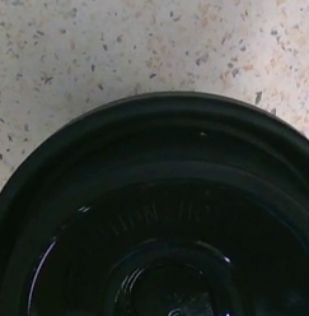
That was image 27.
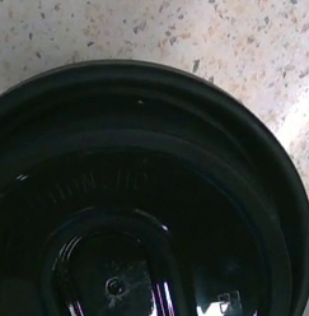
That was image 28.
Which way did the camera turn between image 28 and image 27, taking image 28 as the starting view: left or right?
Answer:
Left
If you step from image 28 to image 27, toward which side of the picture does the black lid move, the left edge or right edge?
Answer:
Right edge
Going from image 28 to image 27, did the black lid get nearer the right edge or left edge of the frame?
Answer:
Right edge
